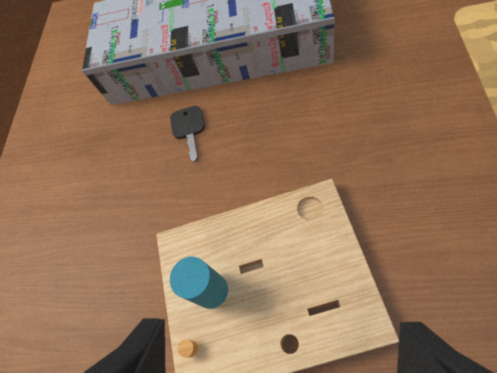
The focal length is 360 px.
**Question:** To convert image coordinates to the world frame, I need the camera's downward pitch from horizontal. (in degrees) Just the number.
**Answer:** 62

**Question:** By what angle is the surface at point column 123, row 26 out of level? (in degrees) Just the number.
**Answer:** 0

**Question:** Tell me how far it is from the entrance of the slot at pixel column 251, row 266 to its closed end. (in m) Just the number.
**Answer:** 0.008

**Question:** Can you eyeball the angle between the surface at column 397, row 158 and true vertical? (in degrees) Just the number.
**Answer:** 90

